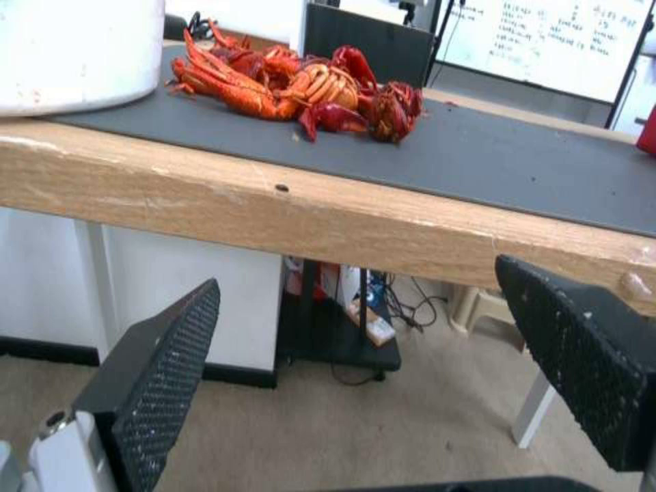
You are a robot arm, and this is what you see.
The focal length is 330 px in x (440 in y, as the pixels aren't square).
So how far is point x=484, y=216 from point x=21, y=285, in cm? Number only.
121
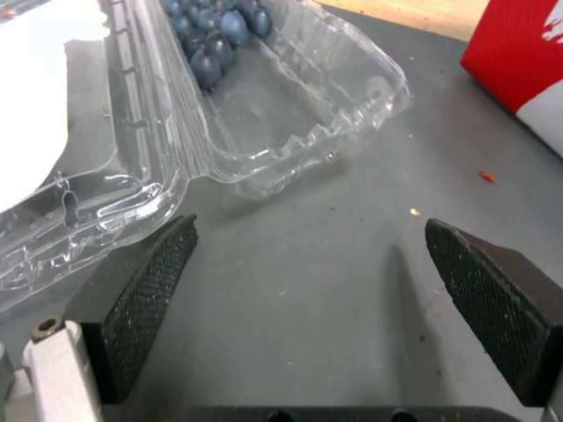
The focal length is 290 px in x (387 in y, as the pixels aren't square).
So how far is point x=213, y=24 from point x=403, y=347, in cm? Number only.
19
